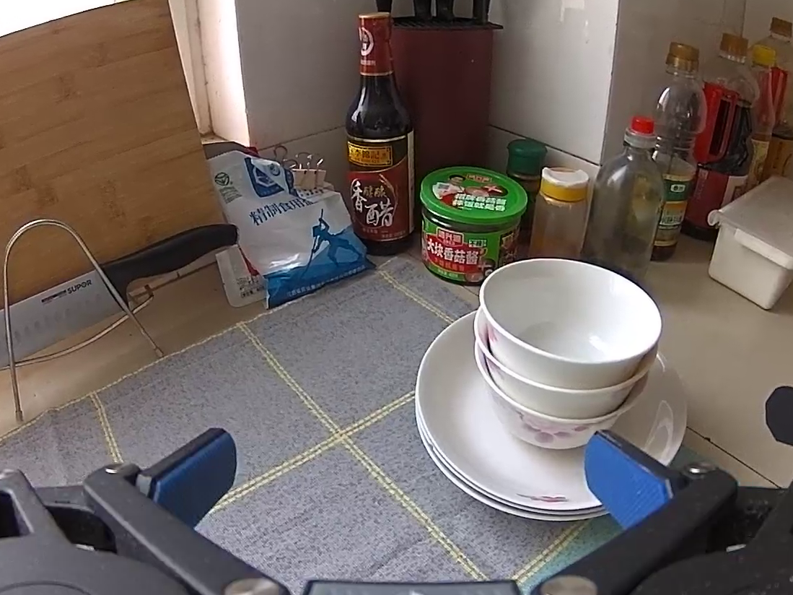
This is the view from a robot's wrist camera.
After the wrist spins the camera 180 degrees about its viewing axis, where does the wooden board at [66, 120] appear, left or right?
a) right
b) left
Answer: a
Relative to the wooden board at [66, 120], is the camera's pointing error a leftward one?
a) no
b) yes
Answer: a
